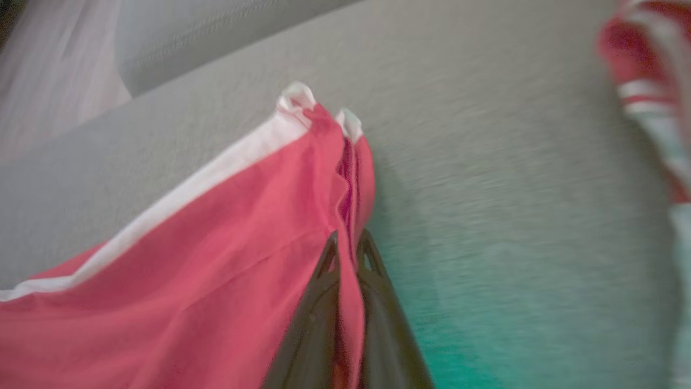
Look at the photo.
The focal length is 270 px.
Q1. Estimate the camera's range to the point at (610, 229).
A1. 9.5 cm

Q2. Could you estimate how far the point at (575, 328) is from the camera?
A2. 9.0 cm

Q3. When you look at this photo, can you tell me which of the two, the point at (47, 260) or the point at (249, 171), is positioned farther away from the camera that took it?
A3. The point at (47, 260)

